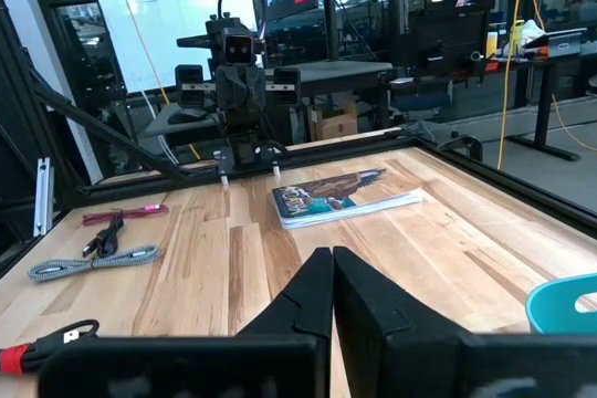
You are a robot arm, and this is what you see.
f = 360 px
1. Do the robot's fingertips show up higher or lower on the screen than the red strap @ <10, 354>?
higher
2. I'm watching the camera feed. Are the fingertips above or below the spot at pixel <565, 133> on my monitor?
below
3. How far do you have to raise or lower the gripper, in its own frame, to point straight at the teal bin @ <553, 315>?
0.102 metres down
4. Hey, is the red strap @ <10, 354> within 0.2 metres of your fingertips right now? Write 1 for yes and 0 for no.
0
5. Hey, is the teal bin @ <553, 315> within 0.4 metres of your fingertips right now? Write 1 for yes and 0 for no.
1
